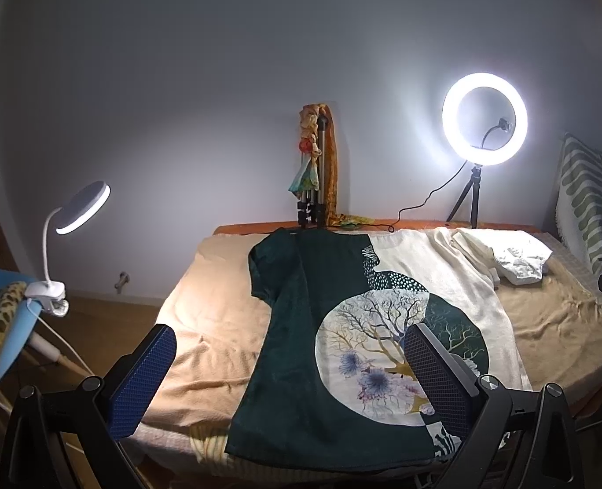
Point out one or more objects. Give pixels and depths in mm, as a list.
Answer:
- green-and-cream printed shirt (340,328): 396 mm

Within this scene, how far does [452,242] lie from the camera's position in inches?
22.69

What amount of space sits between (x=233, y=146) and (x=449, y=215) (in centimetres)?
65.7

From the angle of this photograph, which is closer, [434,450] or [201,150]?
[434,450]

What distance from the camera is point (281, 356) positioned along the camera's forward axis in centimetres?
34.9

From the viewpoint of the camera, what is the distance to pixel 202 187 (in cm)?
71.5

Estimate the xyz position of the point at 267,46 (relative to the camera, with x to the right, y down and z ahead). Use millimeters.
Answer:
(-78, -490, 531)

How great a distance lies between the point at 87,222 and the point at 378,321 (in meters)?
1.017

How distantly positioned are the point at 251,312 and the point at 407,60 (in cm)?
68.9

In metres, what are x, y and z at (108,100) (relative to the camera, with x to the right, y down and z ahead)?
(-0.582, -0.442, 0.580)

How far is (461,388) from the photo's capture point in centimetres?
6.4

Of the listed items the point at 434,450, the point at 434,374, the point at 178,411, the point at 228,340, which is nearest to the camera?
the point at 434,374

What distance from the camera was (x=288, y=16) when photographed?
48.8 centimetres

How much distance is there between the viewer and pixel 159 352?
0.089m

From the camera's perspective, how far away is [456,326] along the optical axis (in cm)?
37.8

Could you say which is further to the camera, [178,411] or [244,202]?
[244,202]

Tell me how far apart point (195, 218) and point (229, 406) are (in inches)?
23.68
